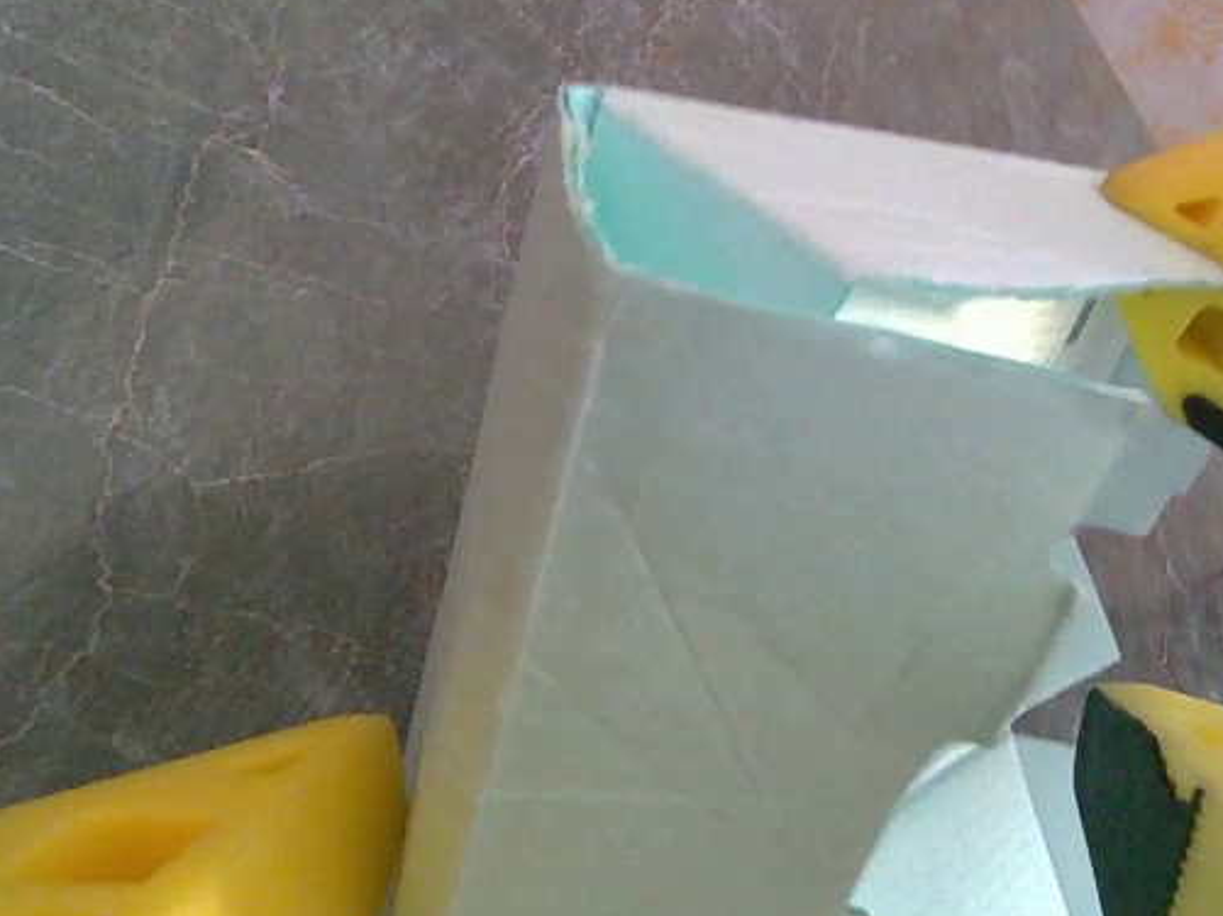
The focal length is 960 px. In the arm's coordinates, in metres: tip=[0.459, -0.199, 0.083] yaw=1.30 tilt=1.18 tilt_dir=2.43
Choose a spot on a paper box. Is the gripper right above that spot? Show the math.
Paper box: pixel (762, 572)
Going straight down, the gripper lands at: (403, 800)
Gap right in the image ≈ -0.018 m, after correcting for the viewing angle (in raw pixels, the point is right of the landing spot)
Gap up in the image ≈ 0.008 m
Image right, in the arm's axes = (cos(yaw), sin(yaw)) = (cos(1.30), sin(1.30)) = (0.267, 0.964)
Image up, in the arm's axes = (-sin(yaw), cos(yaw)) = (-0.964, 0.267)
Move = gap right × image right + gap up × image up = -0.018 × (0.267, 0.964) + 0.008 × (-0.964, 0.267) = (-0.013, -0.015) m
Target = tip + move = (0.459, -0.199) + (-0.013, -0.015) = (0.446, -0.214) m
Length of the move = √((-0.013)² + (-0.015)²) = 0.01985 m
Lined up (within 0.02 m)? 0.01985 < 0.02, so yes
